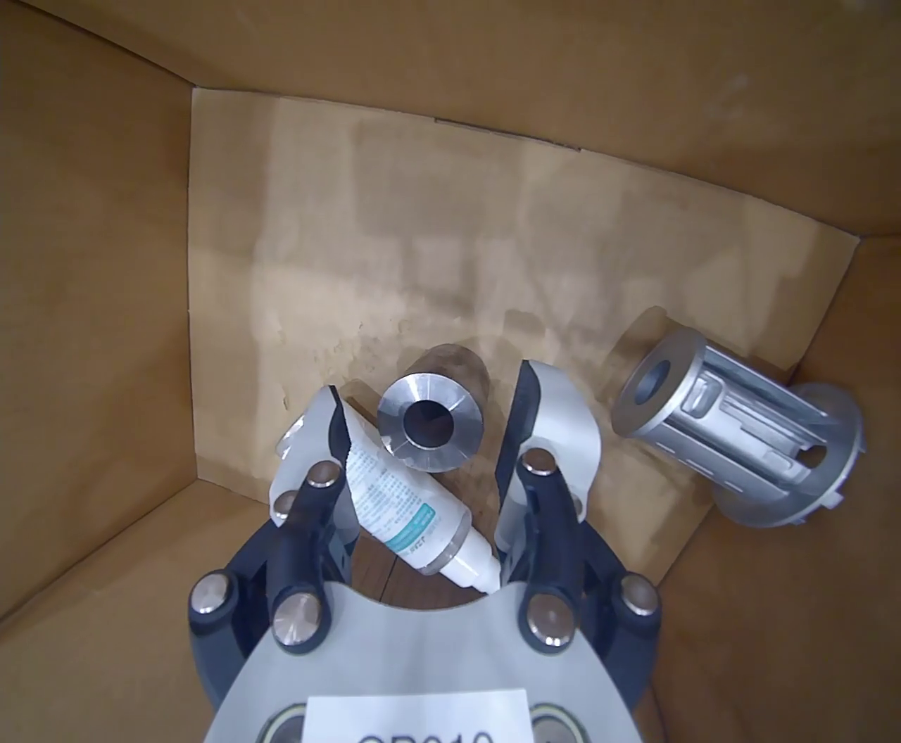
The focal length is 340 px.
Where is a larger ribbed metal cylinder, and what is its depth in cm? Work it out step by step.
Pixel: (433, 411)
Endpoints: (381, 399), (483, 413)
Size in pixels = √((483 − 381)² + (413 − 399)²) = 103 px
Physical size ≈ 3.7 cm
Depth = focal length × physical size / size in pixels = 340 × 3.7 / 103 = 12.2 cm
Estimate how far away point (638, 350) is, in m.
0.15
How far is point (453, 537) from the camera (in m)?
0.16
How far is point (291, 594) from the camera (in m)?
0.06
